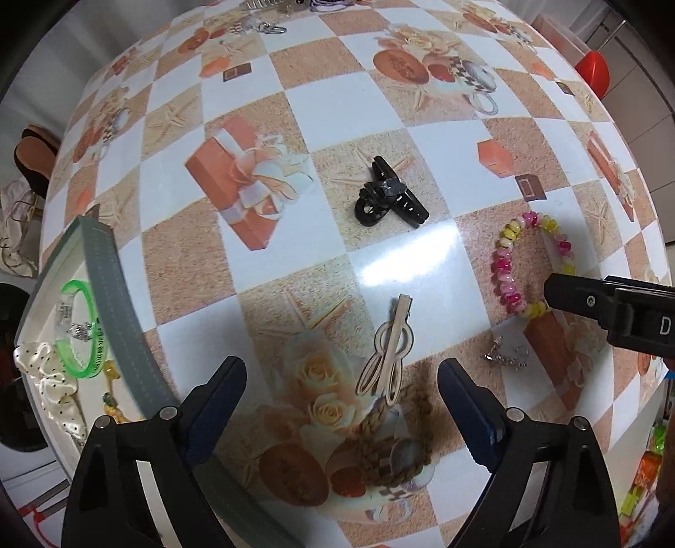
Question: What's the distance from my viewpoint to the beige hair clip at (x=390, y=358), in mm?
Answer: 128

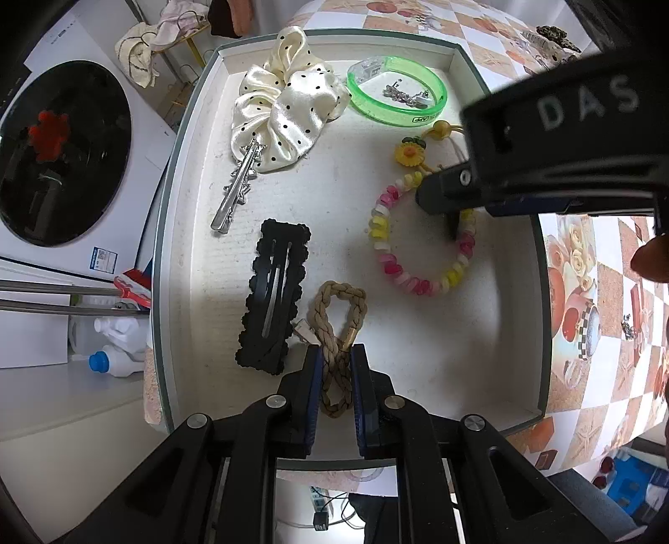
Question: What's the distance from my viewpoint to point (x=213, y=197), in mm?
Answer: 146

